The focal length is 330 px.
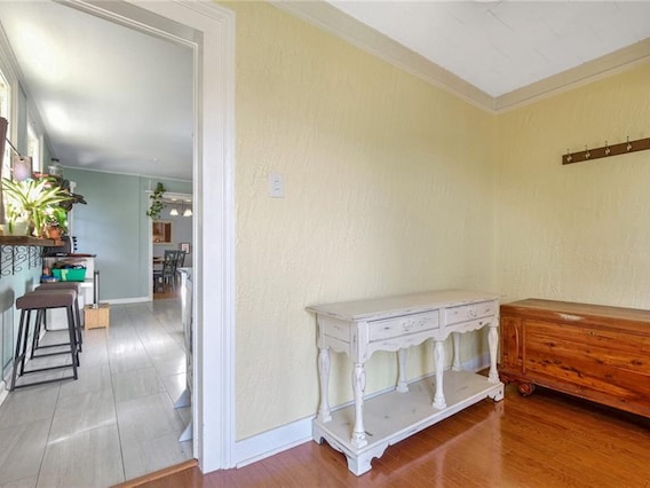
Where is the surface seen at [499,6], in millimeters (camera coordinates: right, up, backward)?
(1002, 1361, -1847)

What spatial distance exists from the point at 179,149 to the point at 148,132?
2.27 feet

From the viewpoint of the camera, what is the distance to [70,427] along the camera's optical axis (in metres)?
1.96

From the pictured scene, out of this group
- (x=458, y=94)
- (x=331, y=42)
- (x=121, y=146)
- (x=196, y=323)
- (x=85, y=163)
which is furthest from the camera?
(x=85, y=163)

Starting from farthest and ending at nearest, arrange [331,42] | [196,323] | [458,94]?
1. [458,94]
2. [331,42]
3. [196,323]

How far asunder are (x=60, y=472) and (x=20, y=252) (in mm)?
2171

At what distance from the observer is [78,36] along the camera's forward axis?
7.48 ft

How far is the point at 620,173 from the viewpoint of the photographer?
2261 mm

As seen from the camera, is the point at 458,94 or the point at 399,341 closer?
the point at 399,341

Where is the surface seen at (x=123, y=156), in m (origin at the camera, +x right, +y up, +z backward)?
(-3.06, 1.34, -5.14)

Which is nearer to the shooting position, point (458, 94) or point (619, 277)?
point (619, 277)

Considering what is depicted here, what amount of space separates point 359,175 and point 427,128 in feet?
2.67

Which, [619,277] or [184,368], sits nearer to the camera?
[619,277]

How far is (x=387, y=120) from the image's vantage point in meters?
2.20

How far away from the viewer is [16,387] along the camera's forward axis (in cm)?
246

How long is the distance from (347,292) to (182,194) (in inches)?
225

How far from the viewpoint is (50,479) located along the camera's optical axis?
1.51 meters

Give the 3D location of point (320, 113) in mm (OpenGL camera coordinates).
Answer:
(-19, 745, -1889)

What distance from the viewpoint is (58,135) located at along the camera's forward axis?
4289mm

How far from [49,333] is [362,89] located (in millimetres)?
4539

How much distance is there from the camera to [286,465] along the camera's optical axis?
5.19ft

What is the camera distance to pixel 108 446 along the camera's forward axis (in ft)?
5.79

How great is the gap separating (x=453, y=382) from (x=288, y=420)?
121cm
